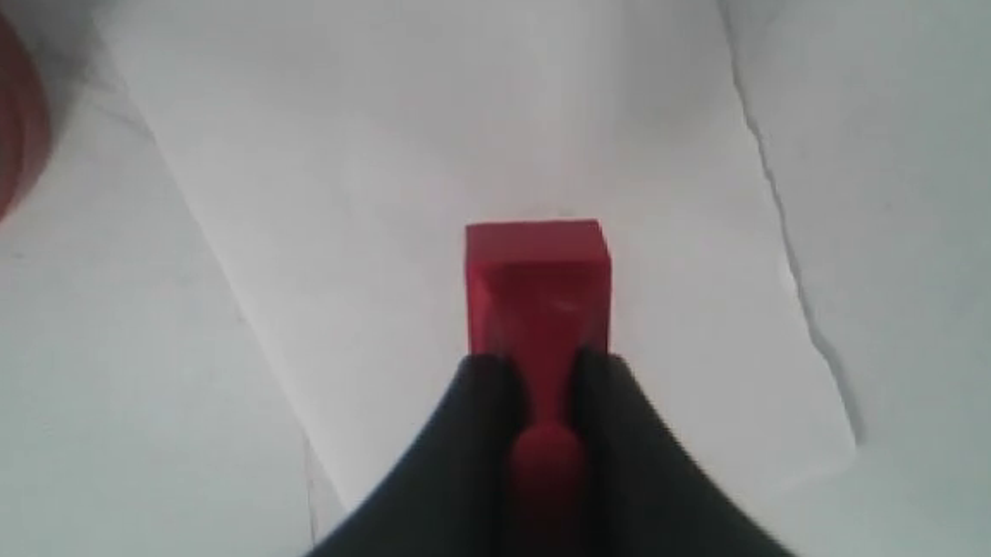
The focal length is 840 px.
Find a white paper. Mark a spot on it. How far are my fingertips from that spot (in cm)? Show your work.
Where the fingertips would meet: pixel (542, 417), depth ≈ 12.0 cm
White paper: pixel (489, 42), depth ≈ 15.8 cm
Forward = object depth - fingertip depth = 15.8 - 12.0 = 3.8 cm
Right of the fingertips ≈ -0.9 cm
Down from the fingertips ≈ -6.0 cm
Straight-line distance = sqrt(forward^2 + right^2 + down^2) = sqrt(3.8^2 + (-0.9)^2 + (-6.0)^2) = 7.2 cm
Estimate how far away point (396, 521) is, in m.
0.08
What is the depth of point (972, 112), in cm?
17.2
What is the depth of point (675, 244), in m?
0.17
